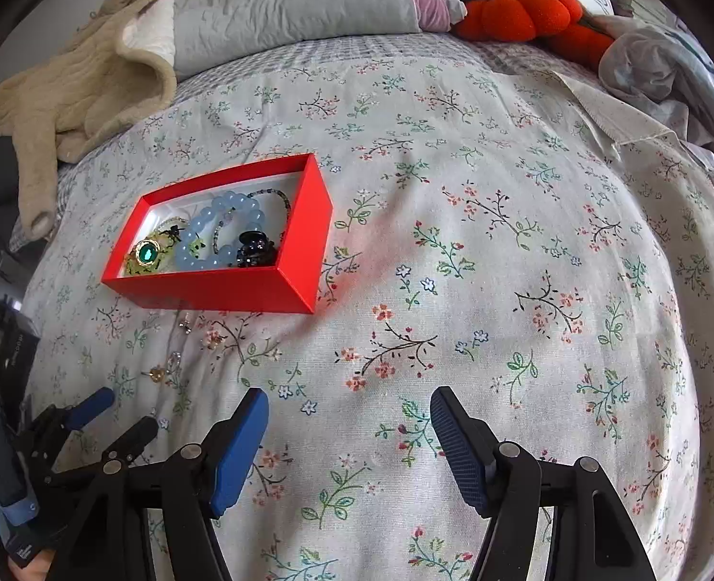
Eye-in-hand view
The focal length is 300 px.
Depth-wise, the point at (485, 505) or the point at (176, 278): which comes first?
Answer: The point at (485, 505) is the nearer one.
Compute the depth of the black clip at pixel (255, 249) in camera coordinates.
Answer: Its depth is about 15.9 cm.
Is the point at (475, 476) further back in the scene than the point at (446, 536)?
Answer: no
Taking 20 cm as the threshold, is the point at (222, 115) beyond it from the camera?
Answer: yes
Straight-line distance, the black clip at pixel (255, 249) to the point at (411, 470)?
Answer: Roughly 14.9 cm.
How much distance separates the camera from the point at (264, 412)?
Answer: Around 10.1 cm.
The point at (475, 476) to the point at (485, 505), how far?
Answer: approx 1.0 cm
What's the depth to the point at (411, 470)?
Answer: I'd say 13.4 cm.
